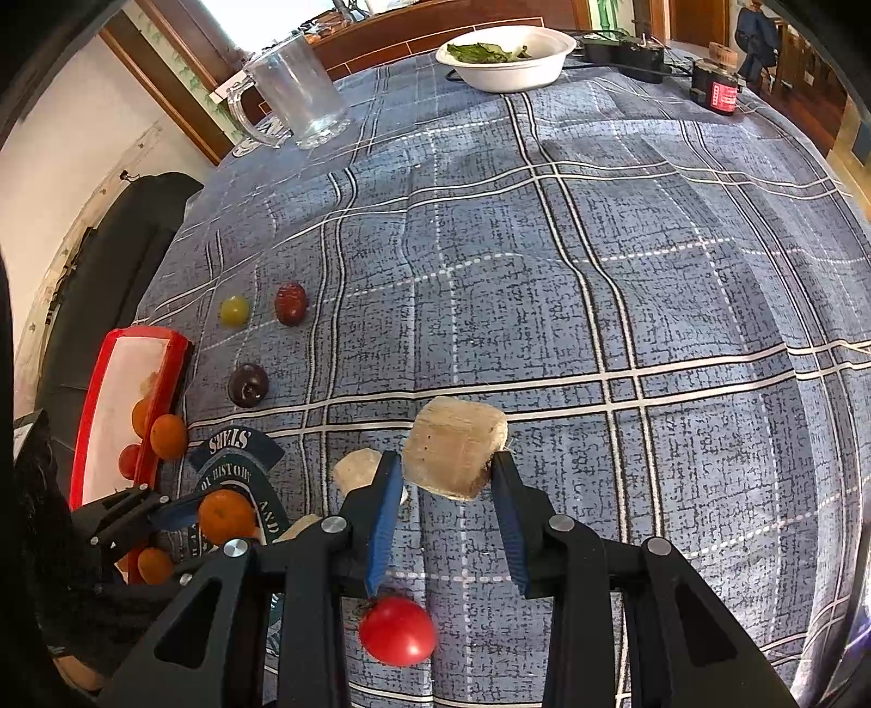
- how far is the green grape at (234, 308) from the tan cut chunk at (452, 443) in real life
- around 21 cm
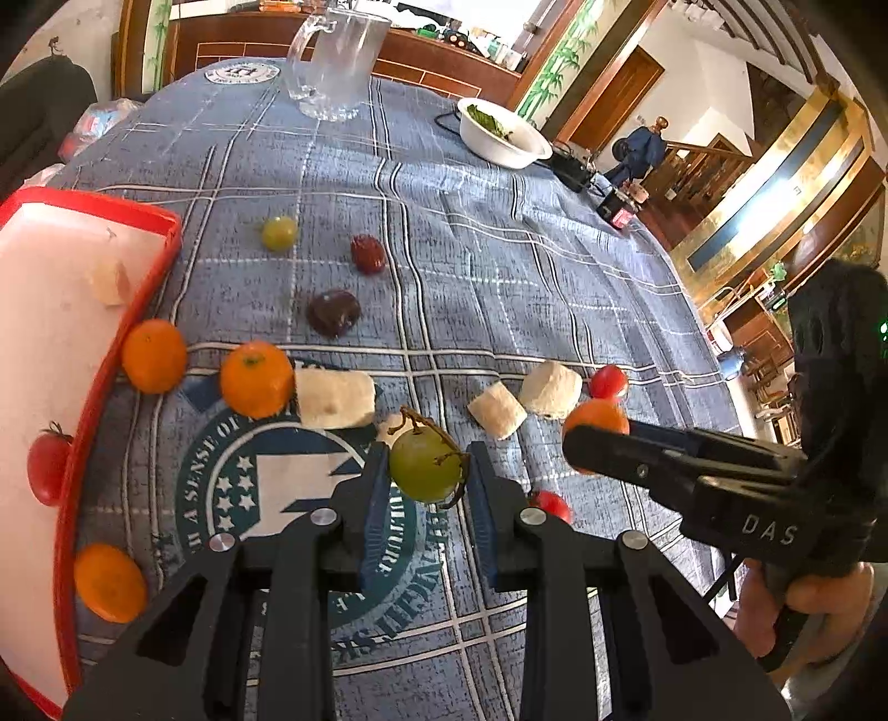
- how far is the cherry tomato at (609, 384) from the green grape at (427, 481) in real life
- around 19 cm
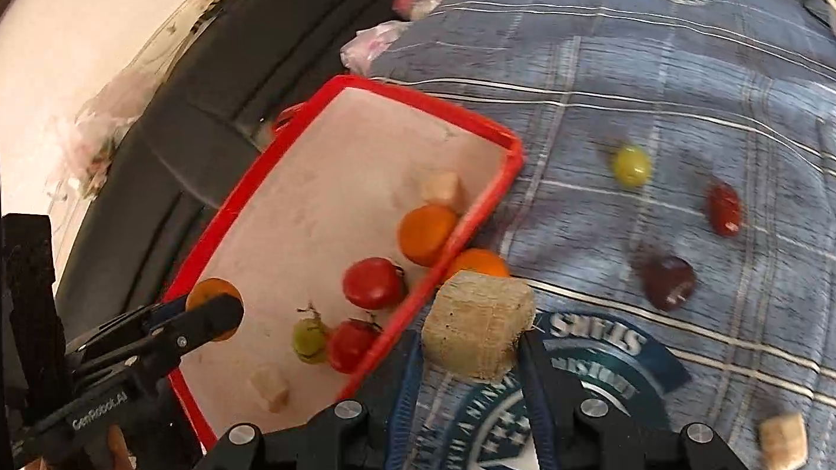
- how far is the tomato at (374, 284) from the blue checked cloth at (747, 93) in real life
- around 30 cm
